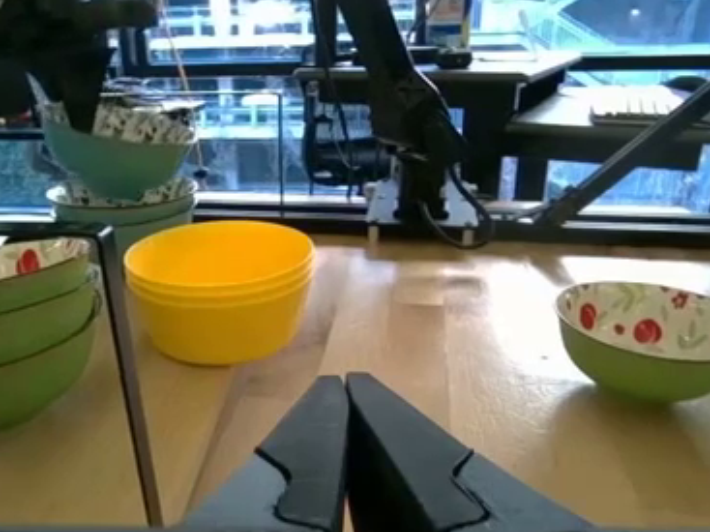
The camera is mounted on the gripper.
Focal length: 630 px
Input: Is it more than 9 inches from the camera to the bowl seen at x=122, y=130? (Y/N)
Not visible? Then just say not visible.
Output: Y
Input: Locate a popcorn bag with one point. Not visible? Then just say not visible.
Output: not visible
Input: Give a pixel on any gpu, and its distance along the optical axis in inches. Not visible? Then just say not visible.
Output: not visible
